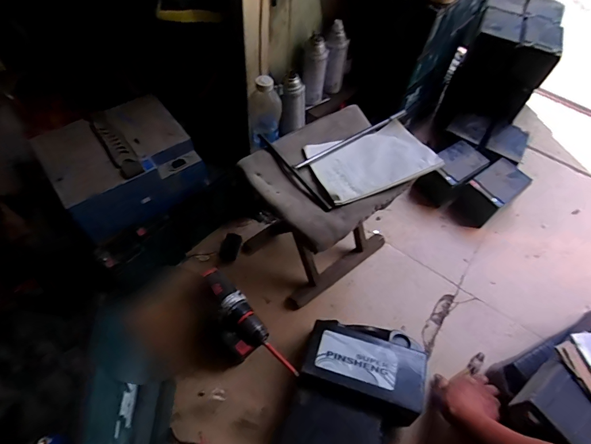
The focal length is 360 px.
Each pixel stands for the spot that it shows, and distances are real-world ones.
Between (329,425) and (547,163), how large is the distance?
103.0cm

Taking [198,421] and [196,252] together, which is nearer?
[198,421]

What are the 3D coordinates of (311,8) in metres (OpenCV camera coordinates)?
(0.034, -0.443, 0.756)

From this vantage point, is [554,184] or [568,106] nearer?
[554,184]

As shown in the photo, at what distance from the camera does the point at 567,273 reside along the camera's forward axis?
91.8cm

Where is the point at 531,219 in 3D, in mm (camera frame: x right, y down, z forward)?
(627, -5, 969)

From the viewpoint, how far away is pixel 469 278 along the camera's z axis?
86.1 cm

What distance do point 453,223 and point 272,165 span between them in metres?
0.55

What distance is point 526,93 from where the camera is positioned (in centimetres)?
97.0

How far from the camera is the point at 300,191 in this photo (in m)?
0.62

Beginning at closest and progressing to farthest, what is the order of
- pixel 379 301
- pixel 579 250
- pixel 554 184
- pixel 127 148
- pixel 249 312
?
pixel 249 312 < pixel 127 148 < pixel 379 301 < pixel 579 250 < pixel 554 184

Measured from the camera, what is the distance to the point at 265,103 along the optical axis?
2.279 ft

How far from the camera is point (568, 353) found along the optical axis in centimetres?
62.1

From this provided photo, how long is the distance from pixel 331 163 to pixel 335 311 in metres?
0.33

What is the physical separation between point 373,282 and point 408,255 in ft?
0.39

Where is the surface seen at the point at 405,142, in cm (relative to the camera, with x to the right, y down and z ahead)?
(20.5, -14.8, 67.7)

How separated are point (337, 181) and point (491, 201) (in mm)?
485

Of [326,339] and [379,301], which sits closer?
[326,339]

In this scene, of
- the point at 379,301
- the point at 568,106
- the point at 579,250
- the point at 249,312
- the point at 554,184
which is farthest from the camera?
the point at 568,106

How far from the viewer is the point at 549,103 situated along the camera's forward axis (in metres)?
1.30

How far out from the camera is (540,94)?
1.30 metres

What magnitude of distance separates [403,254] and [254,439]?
511 millimetres

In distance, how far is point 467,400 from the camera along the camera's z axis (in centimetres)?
59.9
